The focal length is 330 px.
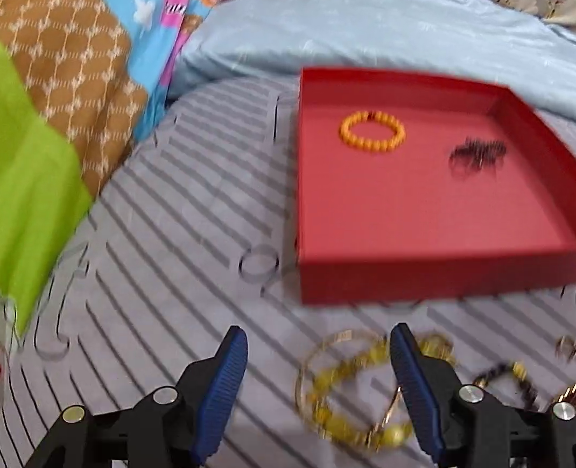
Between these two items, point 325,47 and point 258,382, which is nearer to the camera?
point 258,382

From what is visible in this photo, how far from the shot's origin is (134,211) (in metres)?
0.254

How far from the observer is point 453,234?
0.217m

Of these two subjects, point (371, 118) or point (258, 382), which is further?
point (371, 118)

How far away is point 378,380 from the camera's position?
0.525 ft

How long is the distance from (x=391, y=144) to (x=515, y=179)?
126 mm

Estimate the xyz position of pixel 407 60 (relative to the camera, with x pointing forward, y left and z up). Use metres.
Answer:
(0.375, -0.153, 0.232)

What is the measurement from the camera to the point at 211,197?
258mm

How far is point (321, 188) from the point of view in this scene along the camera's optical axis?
0.834 ft

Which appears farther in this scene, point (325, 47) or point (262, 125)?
point (325, 47)

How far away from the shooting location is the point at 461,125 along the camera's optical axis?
31.6cm

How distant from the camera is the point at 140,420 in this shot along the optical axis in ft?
0.213

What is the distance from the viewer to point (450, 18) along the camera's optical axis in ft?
1.930

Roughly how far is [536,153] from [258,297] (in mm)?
298

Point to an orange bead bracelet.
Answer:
[372,132]

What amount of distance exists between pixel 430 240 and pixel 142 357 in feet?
0.662

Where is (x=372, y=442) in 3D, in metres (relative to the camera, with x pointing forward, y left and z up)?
(0.137, -0.040, -0.104)

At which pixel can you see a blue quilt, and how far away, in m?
(425, 29), 0.480 m

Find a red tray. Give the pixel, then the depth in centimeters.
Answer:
[452, 271], 15.6 centimeters

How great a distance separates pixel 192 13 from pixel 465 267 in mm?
647
